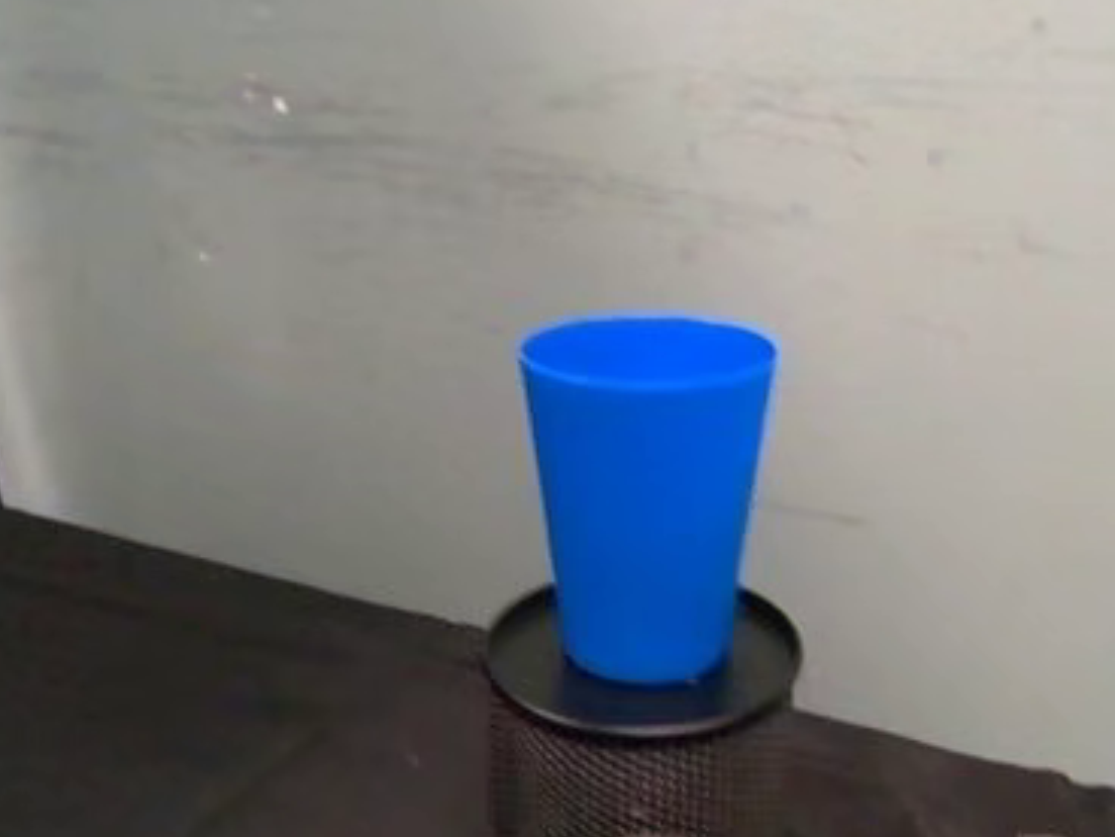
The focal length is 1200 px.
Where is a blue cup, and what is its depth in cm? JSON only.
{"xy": [646, 407], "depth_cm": 26.0}
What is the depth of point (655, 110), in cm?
71.1
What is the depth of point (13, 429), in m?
1.023
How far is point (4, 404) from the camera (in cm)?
101.3
